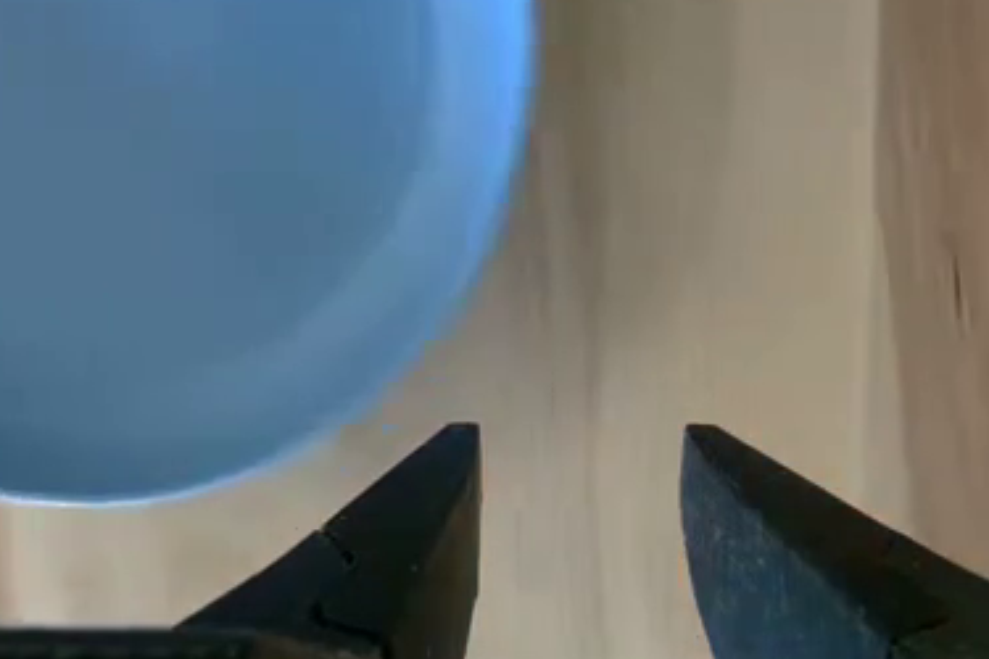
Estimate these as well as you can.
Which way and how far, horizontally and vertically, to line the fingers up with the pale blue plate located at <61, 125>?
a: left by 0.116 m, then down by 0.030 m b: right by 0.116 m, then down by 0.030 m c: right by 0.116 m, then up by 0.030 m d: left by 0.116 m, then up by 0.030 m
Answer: d
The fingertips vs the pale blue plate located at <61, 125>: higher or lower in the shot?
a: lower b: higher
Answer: a
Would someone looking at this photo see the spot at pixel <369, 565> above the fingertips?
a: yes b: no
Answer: b
